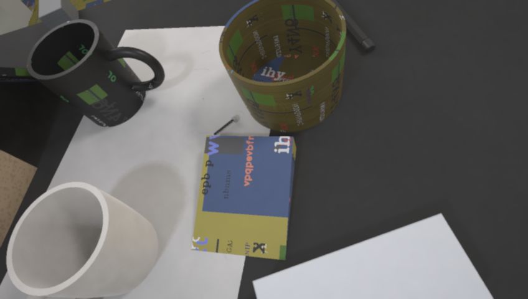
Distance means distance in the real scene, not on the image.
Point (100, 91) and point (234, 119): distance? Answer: 5.0in.
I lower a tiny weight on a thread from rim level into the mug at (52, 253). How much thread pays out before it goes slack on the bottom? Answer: 2.7in.
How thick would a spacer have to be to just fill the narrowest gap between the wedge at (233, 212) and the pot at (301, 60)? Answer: 0.6in.
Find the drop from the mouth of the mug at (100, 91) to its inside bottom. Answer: 3.1in.
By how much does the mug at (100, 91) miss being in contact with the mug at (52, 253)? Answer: 3.9in.
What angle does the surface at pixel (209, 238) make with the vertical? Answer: 78 deg.
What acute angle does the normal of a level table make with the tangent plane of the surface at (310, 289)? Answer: 90 deg.
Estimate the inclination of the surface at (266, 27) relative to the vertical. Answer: 2 deg.
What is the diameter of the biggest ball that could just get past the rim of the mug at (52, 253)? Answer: 2.6in.
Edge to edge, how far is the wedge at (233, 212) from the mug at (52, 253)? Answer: 1.2in.
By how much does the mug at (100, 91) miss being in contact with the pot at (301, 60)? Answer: 2.7in.
